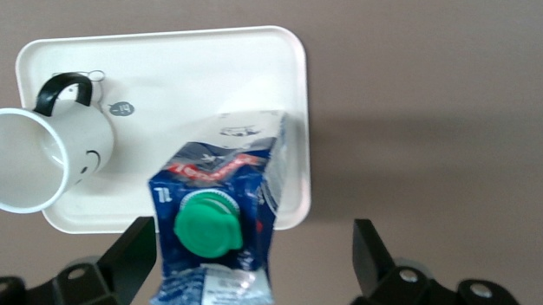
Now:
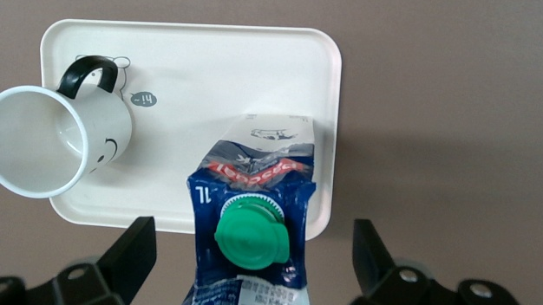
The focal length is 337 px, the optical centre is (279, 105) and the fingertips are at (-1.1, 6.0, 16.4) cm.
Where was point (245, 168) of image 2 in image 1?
[208, 166]
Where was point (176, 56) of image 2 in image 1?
[148, 65]
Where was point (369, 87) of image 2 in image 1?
[336, 75]
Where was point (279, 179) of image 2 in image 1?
[232, 174]
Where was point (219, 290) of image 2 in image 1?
[186, 279]
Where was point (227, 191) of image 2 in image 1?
[184, 189]
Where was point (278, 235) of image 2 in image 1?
[229, 225]
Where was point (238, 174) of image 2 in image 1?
[200, 172]
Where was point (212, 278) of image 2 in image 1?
[177, 269]
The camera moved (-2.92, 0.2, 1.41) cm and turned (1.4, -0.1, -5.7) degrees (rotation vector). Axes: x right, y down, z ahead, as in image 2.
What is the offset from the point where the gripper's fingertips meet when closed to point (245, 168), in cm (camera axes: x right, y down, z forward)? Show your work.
Match in image 1: (208, 166)
Lens distortion: small
With the camera's turn undone = (208, 166) rotated by (-1.4, 0.1, 5.7) degrees = (202, 167)
Shift in x = 202 − 245 = -43 px
Pixels from centre = 202 − 279 = -77 px
Depth = (focal length × move right − pixels from centre × move ahead) ÷ shift = (337 × (-2.92) − (-77) × 1.41) ÷ (-43) = (-984.04 − (-108.57)) ÷ (-43) = -875.47 ÷ (-43) = 20.4 cm
Right of the camera = (x − centre x) × depth ÷ focal length = (245 − 279) × 20.4 ÷ 337 = -2.1 cm
Down from the camera = (y − centre y) × depth ÷ focal length = (168 − 105) × 20.4 ÷ 337 = 3.8 cm
Offset = (right, down, depth) − fingertips = (-2.1, 3.8, 20.4) − (-1.1, 6.0, 16.4) = (-1.0, -2.2, 4.0) cm
Between the fingers? no
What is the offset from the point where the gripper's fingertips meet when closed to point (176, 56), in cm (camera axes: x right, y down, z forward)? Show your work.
Match in image 1: (148, 65)
Lens distortion: small
With the camera's turn undone = (148, 65) rotated by (-1.4, 0.1, 5.7) degrees = (153, 61)
Shift in x = 153 − 176 = -23 px
Pixels from centre = 153 − 279 = -126 px
Depth = (focal length × move right − pixels from centre × move ahead) ÷ shift = (337 × (-2.92) − (-126) × 1.41) ÷ (-23) = (-984.04 − (-177.66)) ÷ (-23) = -806.38 ÷ (-23) = 35.1 cm
Right of the camera = (x − centre x) × depth ÷ focal length = (176 − 279) × 35.1 ÷ 337 = -10.7 cm
Down from the camera = (y − centre y) × depth ÷ focal length = (56 − 105) × 35.1 ÷ 337 = -5.1 cm
Offset = (right, down, depth) − fingertips = (-10.7, -5.1, 35.1) − (-1.1, 6.0, 16.4) = (-9.6, -11.1, 18.7) cm
Between the fingers? no
